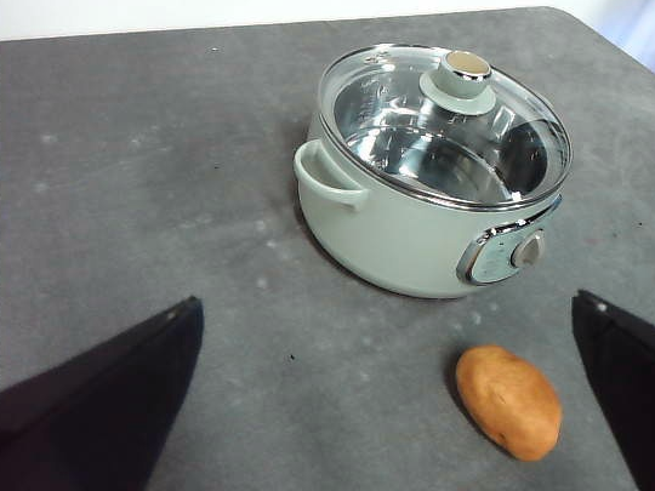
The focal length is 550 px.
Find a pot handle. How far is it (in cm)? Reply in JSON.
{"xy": [351, 194], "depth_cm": 42.9}
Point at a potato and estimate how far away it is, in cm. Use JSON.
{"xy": [510, 399], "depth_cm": 41.1}
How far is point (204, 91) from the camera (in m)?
0.674
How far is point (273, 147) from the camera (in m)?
0.630
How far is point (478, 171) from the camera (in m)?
0.596
